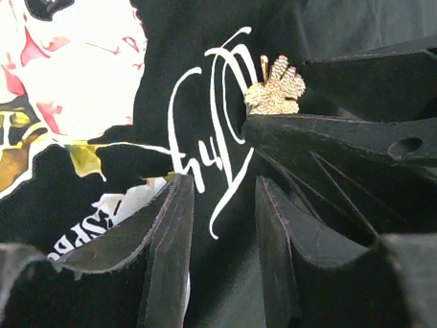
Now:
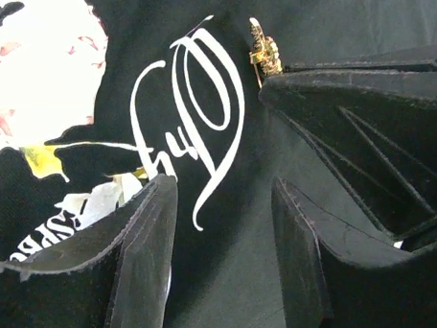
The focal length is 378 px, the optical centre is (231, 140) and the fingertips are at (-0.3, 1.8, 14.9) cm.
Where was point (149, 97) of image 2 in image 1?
[186, 103]
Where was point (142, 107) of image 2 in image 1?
[178, 113]
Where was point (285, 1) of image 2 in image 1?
[309, 15]
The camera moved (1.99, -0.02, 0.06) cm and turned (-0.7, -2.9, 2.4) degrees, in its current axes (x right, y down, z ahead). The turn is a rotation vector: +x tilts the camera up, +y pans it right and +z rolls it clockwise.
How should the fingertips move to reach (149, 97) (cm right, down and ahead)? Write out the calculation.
Same point in image 1: (186, 103)
Lens distortion: small
Corrected for the turn = (186, 103) rotated by (0.7, 2.9, -2.4) degrees = (204, 100)
Disparity in x = 204 − 149 = 55 px
Pixels from centre = 204 − 231 = -27 px
Depth = (focal length × move right − pixels from centre × move ahead) / disparity = (378 × 1.99 − (-27) × 0.06) / 55 = (752.22 − (-1.62)) / 55 = 753.84 / 55 = 13.7 cm
Right of the camera = (x − centre x) × depth / focal length = (149 − 231) × 13.7 / 378 = -3.0 cm
Down from the camera = (y − centre y) × depth / focal length = (97 − 140) × 13.7 / 378 = -1.6 cm
Offset = (right, down, depth) − fingertips = (-3.0, -1.6, 13.7) − (-0.3, 1.8, 14.9) = (-2.7, -3.4, -1.2) cm
Between the fingers? no
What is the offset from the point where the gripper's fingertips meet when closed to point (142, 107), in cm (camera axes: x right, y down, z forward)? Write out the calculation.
Same point in image 1: (178, 113)
Lens distortion: small
Corrected for the turn = (178, 113) rotated by (0.7, 2.9, -2.4) degrees = (196, 110)
Disparity in x = 196 − 142 = 54 px
Pixels from centre = 196 − 231 = -35 px
Depth = (focal length × move right − pixels from centre × move ahead) / disparity = (378 × 1.99 − (-35) × 0.06) / 54 = (752.22 − (-2.1)) / 54 = 754.32 / 54 = 14.0 cm
Right of the camera = (x − centre x) × depth / focal length = (142 − 231) × 14.0 / 378 = -3.3 cm
Down from the camera = (y − centre y) × depth / focal length = (107 − 140) × 14.0 / 378 = -1.2 cm
Offset = (right, down, depth) − fingertips = (-3.3, -1.2, 14.0) − (-0.3, 1.8, 14.9) = (-3.0, -3.0, -0.9) cm
Between the fingers? no
